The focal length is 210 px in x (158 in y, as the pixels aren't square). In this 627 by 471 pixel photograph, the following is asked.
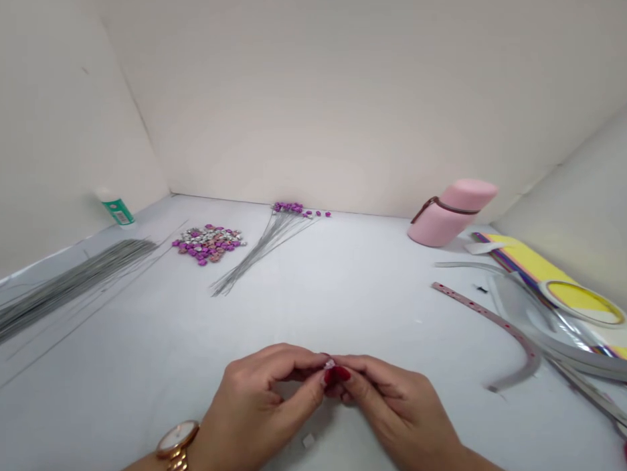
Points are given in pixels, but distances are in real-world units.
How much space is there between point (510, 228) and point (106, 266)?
832 millimetres

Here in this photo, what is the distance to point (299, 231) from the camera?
0.438 metres

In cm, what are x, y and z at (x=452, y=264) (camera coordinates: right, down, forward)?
(24.5, 6.9, 42.5)

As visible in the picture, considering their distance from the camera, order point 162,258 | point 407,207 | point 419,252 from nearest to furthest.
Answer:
1. point 162,258
2. point 419,252
3. point 407,207

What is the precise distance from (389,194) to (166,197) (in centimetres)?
58.9

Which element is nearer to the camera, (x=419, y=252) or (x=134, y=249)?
(x=134, y=249)

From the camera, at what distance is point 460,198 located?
396 mm

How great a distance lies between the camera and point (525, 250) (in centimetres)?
48.7

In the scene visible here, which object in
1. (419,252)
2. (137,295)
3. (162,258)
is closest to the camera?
(137,295)

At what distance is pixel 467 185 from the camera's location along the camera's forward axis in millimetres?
396

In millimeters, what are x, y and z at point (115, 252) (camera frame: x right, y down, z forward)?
(-328, 38, 296)

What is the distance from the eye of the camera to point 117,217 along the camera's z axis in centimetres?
32.8

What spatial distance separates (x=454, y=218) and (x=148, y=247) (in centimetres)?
54.1

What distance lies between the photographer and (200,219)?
0.412 m

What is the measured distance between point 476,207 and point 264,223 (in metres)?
0.376

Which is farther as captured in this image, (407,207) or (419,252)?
(407,207)

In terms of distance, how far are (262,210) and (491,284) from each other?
1.493 feet

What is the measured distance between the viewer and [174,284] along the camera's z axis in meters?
0.271

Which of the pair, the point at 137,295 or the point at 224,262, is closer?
the point at 137,295

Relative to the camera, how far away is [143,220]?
15.19 inches

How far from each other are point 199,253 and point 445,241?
1.526 ft

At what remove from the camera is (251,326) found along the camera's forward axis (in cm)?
25.7

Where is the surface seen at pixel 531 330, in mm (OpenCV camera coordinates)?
(278, 165, 324)
